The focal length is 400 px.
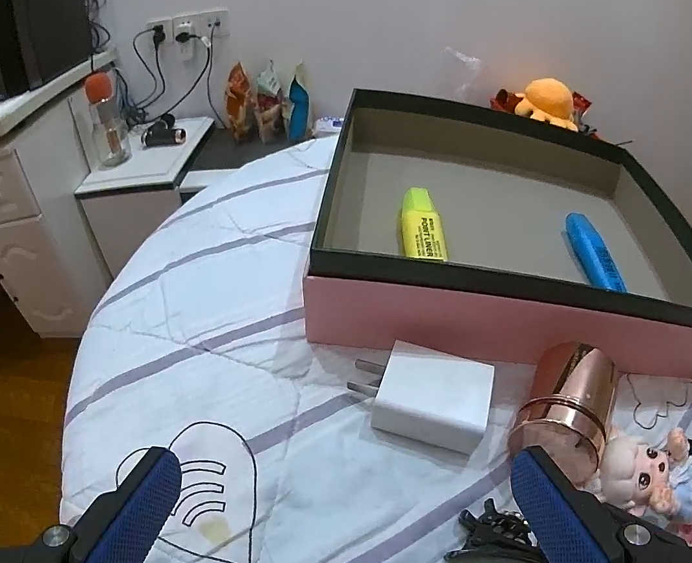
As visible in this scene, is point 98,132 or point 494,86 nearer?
point 98,132

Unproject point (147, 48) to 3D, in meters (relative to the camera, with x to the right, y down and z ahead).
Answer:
(-0.578, -0.720, 0.942)

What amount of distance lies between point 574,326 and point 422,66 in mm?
1077

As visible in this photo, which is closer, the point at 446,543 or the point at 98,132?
the point at 446,543

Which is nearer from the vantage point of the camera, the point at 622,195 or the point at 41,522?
the point at 622,195

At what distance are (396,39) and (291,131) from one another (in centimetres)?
40.4

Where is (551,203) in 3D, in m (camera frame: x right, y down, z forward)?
(0.183, -0.075, 0.322)

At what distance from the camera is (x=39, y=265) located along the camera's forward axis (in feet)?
2.708

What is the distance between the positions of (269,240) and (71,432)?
0.555 ft

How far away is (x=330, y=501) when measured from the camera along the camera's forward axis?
144mm

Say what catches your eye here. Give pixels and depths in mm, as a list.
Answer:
- doll (651, 473): 124 mm
- blue highlighter (596, 252): 248 mm
- black hair clip (495, 537): 126 mm
- pink box (482, 323): 184 mm
- yellow highlighter (422, 226): 250 mm
- white charger (433, 398): 162 mm

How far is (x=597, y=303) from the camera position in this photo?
0.168 meters

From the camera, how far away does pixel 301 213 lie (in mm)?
284

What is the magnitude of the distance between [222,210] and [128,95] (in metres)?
1.105

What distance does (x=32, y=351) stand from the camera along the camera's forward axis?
1008 mm

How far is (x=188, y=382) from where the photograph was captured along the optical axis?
0.180 metres

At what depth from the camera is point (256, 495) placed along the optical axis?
144 mm

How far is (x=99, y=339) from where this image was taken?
0.646ft
